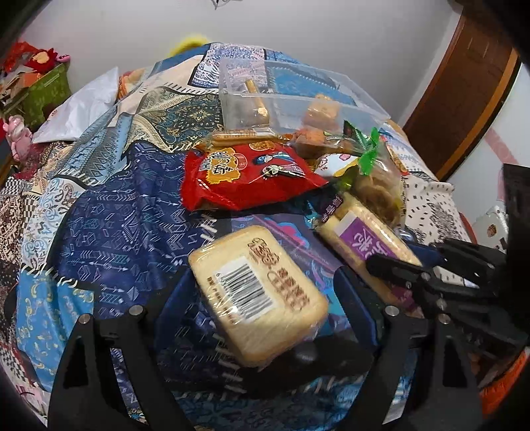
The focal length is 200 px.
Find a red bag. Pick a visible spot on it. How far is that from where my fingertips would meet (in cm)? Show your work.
Where the fingertips would meet: at (265, 267), depth ≈ 13.1 cm
Red bag: at (245, 175), depth ≈ 16.1 cm
Forward = object depth - fingertip depth = 16.1 - 13.1 = 3.0 cm
Right of the fingertips ≈ -1.6 cm
Down from the fingertips ≈ -6.6 cm
Total distance = √(forward² + right² + down²) = √(3.0² + (-1.6)² + (-6.6)²) = 7.4 cm
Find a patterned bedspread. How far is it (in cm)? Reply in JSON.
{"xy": [102, 220], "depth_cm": 15.9}
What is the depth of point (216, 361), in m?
0.11
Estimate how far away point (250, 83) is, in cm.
28.3
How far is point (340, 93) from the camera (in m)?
0.36
